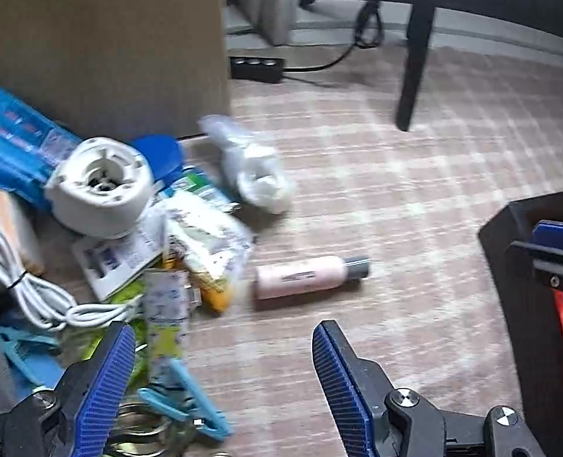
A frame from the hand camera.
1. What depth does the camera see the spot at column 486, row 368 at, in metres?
Approx. 0.21 m.
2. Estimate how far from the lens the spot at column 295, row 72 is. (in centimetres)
Approx. 31 cm.
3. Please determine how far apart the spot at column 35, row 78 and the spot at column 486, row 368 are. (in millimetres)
Approx. 366 mm.
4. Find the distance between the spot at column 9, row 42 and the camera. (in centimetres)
Approx. 16 cm.
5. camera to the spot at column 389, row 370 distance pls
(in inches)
Approx. 8 in.
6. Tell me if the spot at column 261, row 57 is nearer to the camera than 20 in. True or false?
True.
